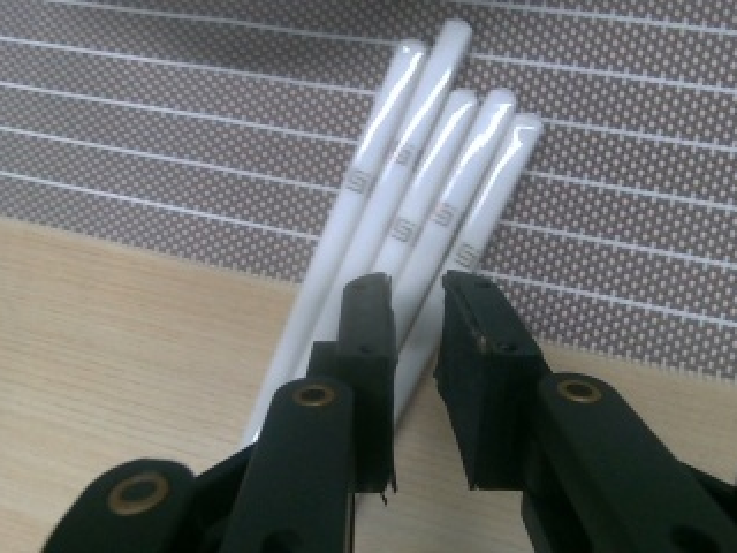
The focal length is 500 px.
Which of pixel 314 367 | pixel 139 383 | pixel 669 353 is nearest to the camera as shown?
pixel 314 367

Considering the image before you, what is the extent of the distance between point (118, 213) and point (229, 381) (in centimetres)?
5.6

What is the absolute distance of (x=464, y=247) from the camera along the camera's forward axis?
4.65 inches

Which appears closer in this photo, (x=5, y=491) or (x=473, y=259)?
(x=473, y=259)

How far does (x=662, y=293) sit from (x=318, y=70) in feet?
0.326

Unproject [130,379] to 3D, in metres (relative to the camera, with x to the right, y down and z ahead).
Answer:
(-0.067, 0.029, 0.140)

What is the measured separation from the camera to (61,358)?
0.144 metres

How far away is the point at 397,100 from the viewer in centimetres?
11.8

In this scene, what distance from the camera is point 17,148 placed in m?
0.145

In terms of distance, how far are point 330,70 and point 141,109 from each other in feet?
0.178

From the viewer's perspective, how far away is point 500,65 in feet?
0.394

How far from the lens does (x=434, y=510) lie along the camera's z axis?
4.94 inches

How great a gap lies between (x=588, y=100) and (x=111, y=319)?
0.137 meters

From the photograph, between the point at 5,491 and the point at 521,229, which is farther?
the point at 5,491

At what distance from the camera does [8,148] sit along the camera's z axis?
14.6 centimetres

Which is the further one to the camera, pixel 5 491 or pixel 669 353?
pixel 5 491

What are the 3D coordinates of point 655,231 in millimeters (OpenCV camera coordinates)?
(66, -10, 115)

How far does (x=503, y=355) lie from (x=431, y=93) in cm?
7.1

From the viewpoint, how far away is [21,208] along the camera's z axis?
0.145 metres

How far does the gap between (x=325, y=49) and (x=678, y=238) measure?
0.317 feet

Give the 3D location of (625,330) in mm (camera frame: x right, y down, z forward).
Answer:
(60, 13, 116)

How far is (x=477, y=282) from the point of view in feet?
0.298

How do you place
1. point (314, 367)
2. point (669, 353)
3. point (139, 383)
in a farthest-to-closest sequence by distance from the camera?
1. point (139, 383)
2. point (669, 353)
3. point (314, 367)
